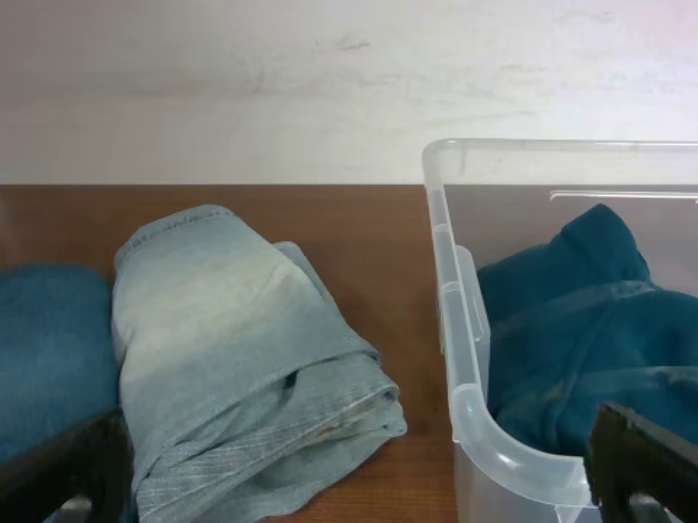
**Distance of the spot at pixel 214,371 from the lens in centimeters? Round it. Leave out the unit.**
27

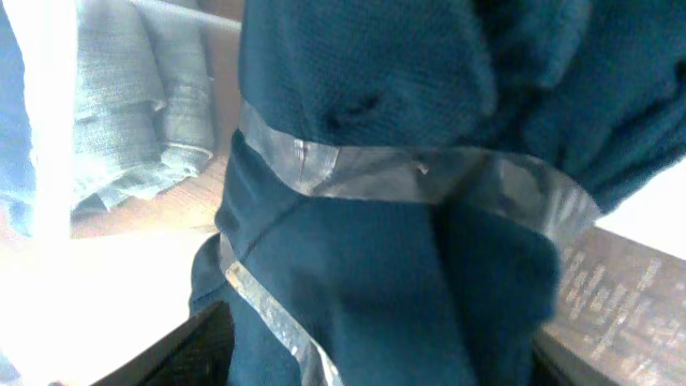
**Distance of the spot at pixel 297,55 from the lens in centimeters? Round it. Leave out the unit.**
8

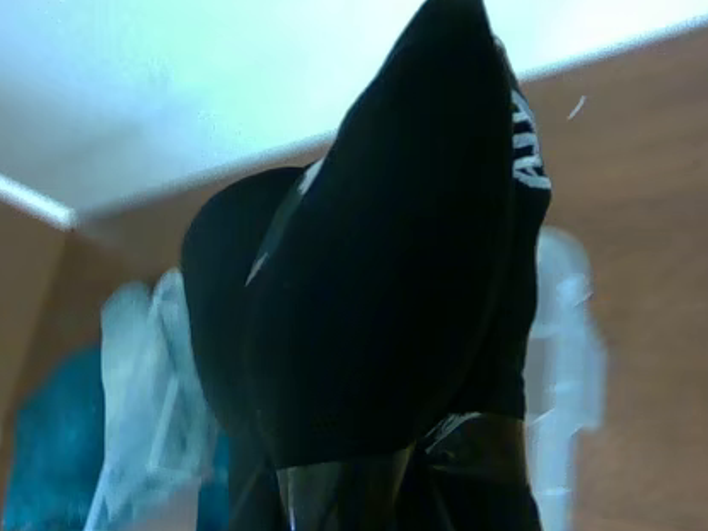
**Distance of the spot at pixel 572,320 from the lens in centimeters? Round it. Leave out the unit.**
43

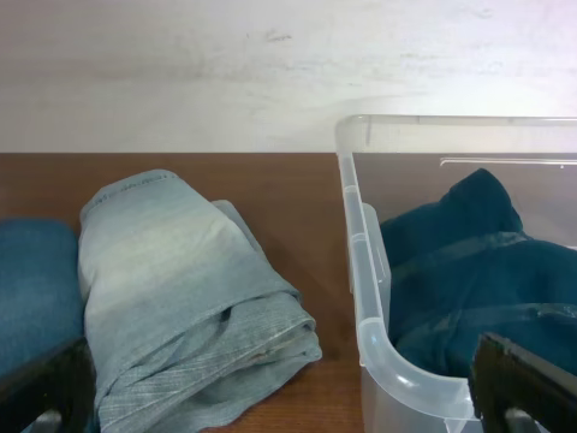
**Distance of the spot at pixel 96,176 from the lens in centimeters? Round it. Leave out the unit.**
56

